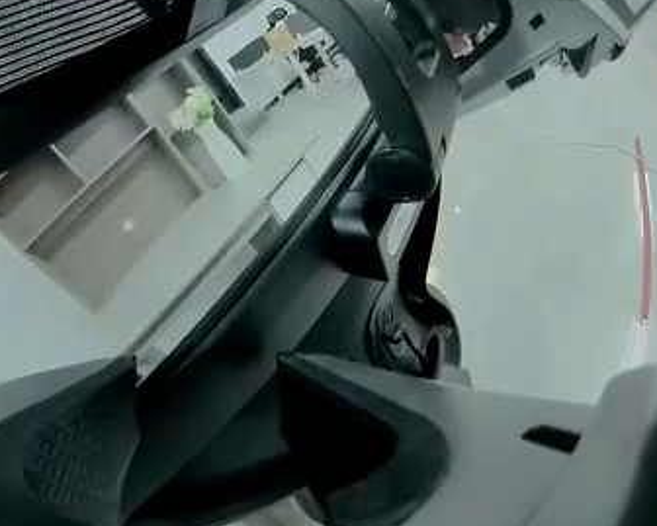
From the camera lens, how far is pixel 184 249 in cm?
83.7

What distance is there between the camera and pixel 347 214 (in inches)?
6.06

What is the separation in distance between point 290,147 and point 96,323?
0.925m

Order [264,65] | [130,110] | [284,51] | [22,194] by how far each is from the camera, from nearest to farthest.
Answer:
1. [22,194]
2. [130,110]
3. [284,51]
4. [264,65]

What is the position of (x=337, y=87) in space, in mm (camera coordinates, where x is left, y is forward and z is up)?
(-227, 3333, 2101)

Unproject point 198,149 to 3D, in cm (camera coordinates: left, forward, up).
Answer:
(44.0, 91.9, 40.3)

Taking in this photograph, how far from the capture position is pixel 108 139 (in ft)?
2.405

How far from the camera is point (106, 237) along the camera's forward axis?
848mm

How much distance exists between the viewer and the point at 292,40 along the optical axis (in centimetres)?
271.3

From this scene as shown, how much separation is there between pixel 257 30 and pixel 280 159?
13.563 feet

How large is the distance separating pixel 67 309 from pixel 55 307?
41 mm

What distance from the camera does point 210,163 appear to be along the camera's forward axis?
96.2cm

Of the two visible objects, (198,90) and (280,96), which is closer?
(198,90)

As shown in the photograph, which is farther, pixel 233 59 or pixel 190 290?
pixel 233 59

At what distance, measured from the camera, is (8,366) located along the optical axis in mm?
623

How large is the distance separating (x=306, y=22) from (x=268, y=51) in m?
0.812

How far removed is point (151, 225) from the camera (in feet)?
3.159

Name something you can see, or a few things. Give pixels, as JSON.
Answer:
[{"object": "red floor strip", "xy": [646, 249]}]
